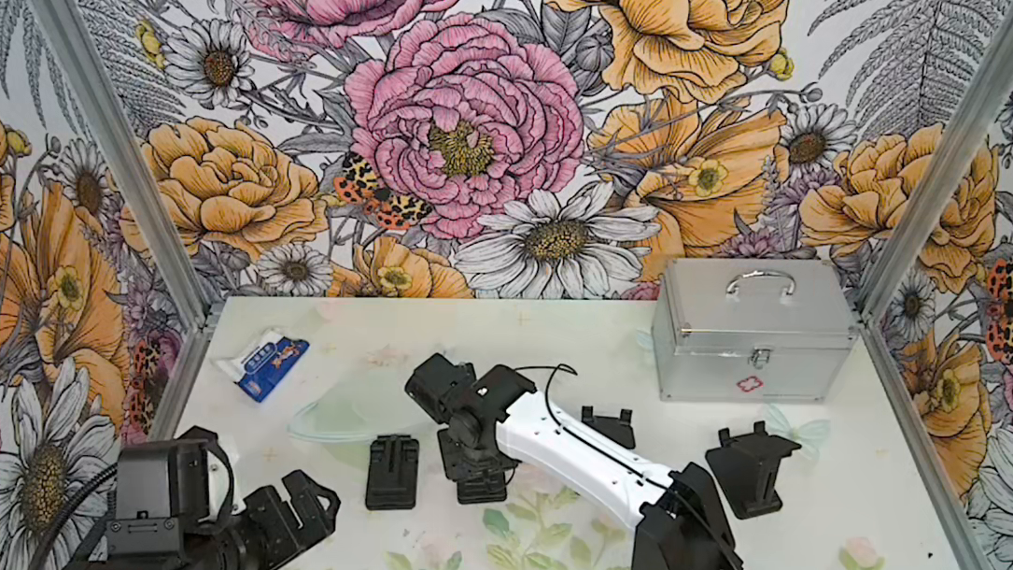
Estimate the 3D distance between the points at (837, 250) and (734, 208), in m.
0.219
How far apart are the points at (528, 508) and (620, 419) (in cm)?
18.0
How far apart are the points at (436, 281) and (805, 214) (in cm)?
62.0
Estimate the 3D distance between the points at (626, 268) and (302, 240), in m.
0.549
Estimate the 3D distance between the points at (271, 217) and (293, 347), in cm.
21.2
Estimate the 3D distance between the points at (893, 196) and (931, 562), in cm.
55.7
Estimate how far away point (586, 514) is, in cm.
98.9
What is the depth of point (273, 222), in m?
1.150
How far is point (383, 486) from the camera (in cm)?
100.1
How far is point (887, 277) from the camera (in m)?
1.218
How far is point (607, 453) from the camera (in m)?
0.674
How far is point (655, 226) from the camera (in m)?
1.152
